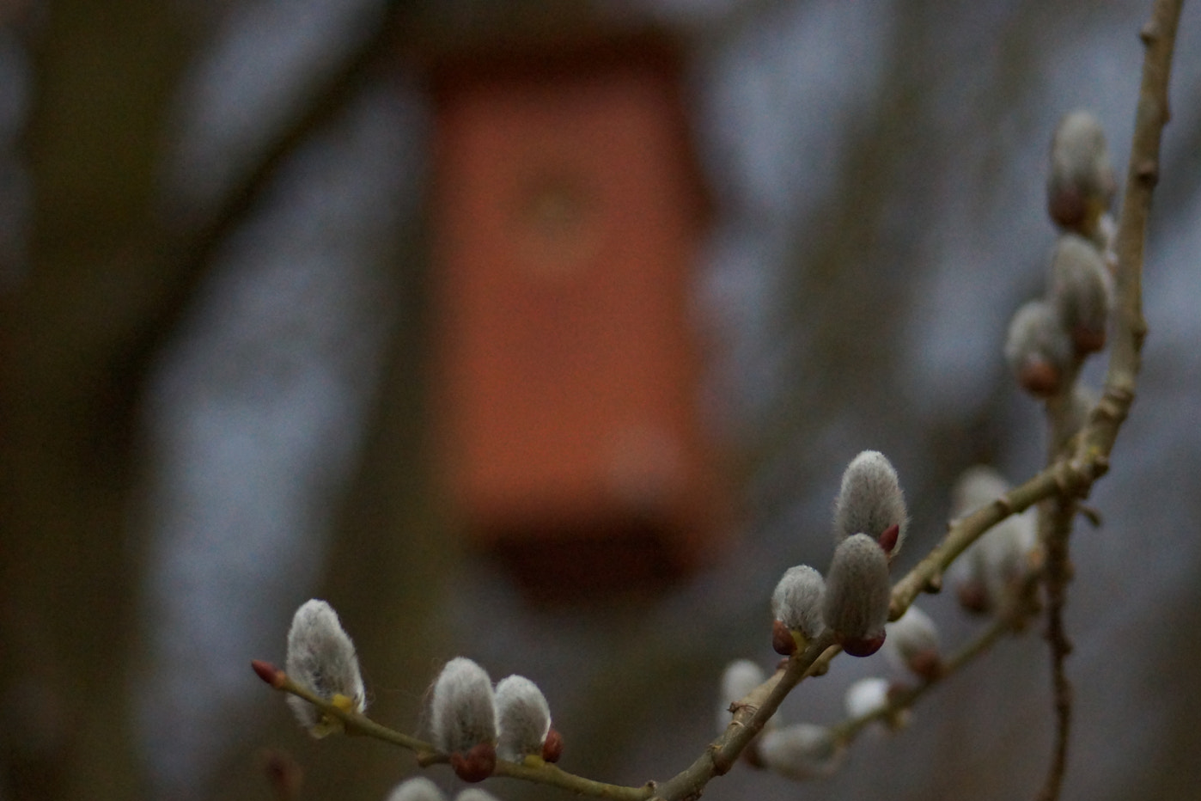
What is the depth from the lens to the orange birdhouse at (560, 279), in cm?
250.6
